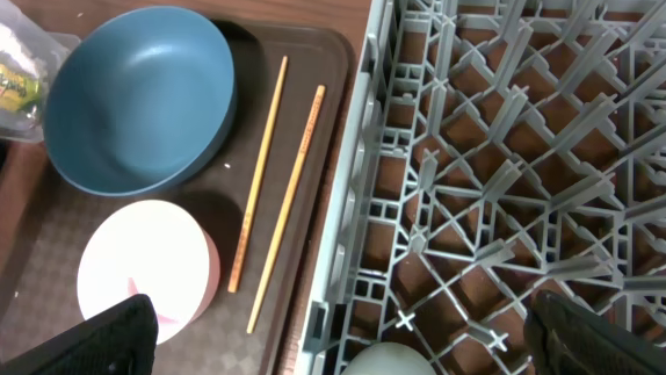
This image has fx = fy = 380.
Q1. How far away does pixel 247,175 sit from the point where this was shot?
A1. roughly 36.6 cm

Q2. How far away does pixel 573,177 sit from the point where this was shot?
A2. roughly 30.9 cm

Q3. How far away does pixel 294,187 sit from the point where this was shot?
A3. roughly 35.0 cm

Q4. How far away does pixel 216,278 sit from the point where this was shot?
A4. roughly 32.6 cm

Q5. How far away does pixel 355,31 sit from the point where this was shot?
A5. roughly 38.8 cm

